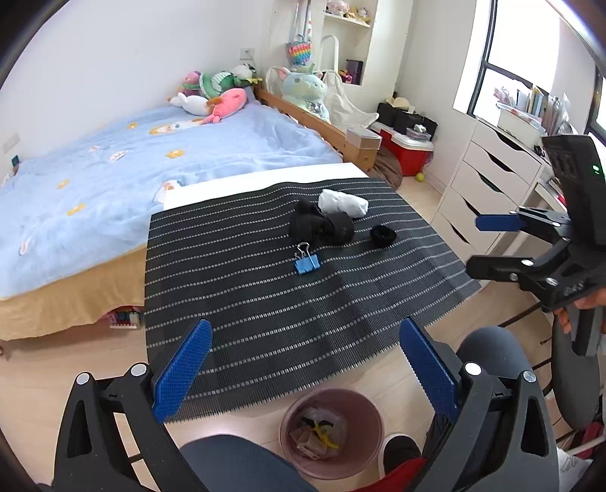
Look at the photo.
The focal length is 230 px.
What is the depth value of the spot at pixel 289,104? about 791 mm
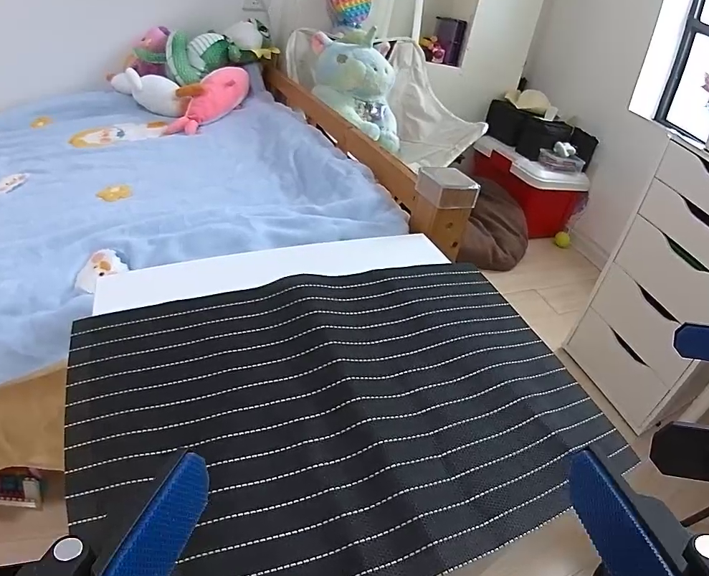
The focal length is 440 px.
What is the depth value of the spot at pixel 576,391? about 365 mm
